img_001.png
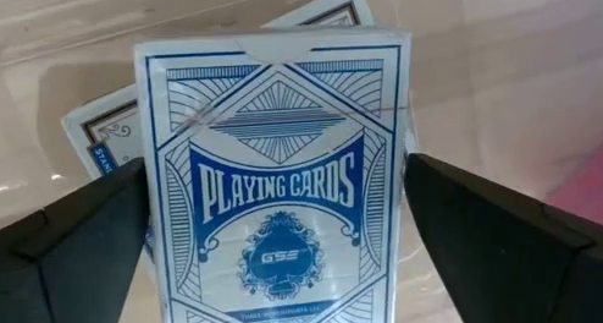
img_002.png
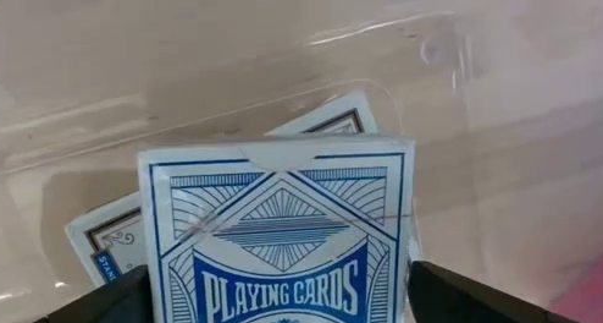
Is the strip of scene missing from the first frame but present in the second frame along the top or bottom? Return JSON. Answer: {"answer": "top"}
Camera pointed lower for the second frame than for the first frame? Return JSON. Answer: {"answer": "no"}
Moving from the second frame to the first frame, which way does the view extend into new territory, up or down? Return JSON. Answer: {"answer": "down"}
